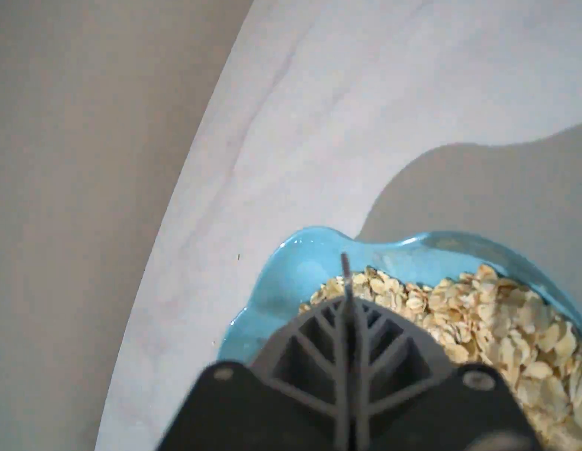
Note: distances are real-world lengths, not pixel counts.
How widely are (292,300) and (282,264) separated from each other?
0.03m

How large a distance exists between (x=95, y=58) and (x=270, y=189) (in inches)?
26.21

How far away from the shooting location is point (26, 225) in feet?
2.69

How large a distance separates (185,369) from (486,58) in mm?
439

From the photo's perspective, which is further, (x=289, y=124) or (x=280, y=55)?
(x=280, y=55)

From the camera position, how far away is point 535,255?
0.13 meters

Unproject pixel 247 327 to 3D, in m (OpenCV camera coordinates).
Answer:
(-0.028, 0.064, 0.233)

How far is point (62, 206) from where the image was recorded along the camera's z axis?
0.84 meters

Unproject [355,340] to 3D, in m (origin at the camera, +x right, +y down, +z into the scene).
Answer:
(0.018, 0.033, 0.102)

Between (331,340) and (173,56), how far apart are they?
0.91 m

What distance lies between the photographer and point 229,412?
69 millimetres

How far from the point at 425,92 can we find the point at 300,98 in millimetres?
189

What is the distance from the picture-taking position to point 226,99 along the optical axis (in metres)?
0.66

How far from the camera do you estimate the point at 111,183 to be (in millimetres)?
873

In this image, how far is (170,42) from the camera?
832 millimetres

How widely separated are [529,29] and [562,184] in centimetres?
9.1

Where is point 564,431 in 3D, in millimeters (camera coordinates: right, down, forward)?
(70, 57, 79)

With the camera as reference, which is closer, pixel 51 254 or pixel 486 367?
pixel 486 367

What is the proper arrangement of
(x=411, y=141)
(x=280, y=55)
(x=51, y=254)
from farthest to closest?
(x=51, y=254) > (x=280, y=55) > (x=411, y=141)

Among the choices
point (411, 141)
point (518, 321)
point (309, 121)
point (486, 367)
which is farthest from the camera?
point (309, 121)

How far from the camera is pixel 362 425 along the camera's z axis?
68 mm

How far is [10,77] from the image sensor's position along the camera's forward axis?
0.72 meters

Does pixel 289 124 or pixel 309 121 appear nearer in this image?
pixel 309 121
